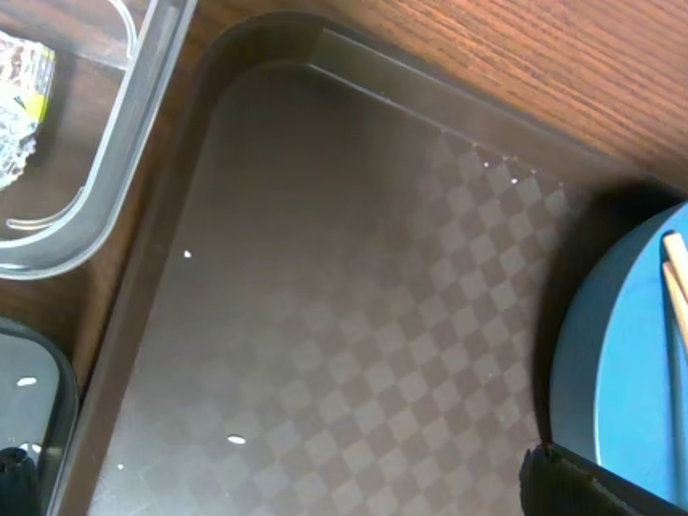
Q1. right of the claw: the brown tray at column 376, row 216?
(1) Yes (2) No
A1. (1) Yes

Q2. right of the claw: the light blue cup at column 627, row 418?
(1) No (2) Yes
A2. (2) Yes

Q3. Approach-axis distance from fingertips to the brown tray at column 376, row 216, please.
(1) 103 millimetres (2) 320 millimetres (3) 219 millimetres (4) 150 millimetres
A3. (4) 150 millimetres

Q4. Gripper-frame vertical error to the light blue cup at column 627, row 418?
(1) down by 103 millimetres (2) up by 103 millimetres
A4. (1) down by 103 millimetres

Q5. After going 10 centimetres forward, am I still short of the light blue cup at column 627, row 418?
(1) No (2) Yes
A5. (2) Yes

